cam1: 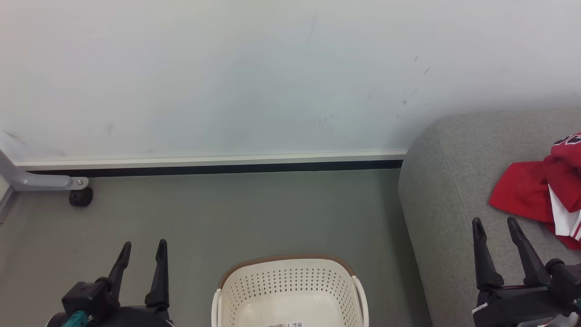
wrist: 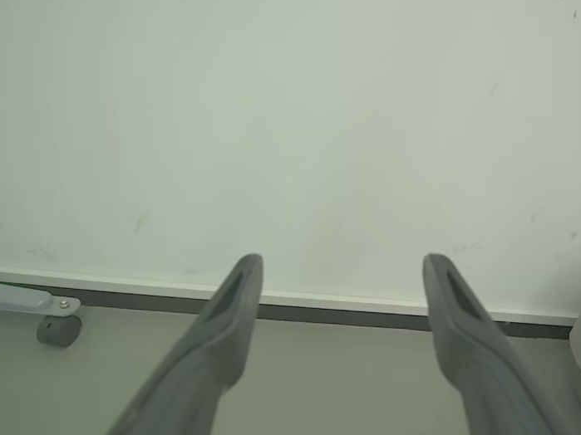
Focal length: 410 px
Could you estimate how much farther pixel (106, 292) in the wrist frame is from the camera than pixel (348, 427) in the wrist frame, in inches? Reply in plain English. That's about 6.3 inches.
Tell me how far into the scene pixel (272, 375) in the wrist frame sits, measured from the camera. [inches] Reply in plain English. The depth is 26.9 inches.
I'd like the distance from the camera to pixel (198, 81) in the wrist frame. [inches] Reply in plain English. 22.7 inches, roughly.
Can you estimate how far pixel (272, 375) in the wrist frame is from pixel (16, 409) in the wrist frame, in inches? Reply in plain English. Roughly 14.5 inches in a straight line.
